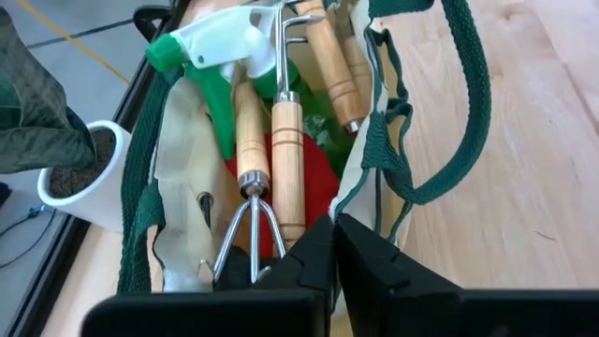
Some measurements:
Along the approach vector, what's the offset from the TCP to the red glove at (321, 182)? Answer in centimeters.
Approx. 4.5 centimeters

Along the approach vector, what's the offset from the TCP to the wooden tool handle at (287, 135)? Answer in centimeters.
Approx. 4.8 centimeters

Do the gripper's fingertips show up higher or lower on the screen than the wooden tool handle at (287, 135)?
Lower

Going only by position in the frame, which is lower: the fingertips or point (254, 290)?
Point (254, 290)

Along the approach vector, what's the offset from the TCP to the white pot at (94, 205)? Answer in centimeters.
Approx. 14.9 centimeters

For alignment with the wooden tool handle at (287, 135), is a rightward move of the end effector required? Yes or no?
No

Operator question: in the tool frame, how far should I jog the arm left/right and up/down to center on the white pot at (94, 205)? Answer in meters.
Left 0.198 meters, down 0.066 meters

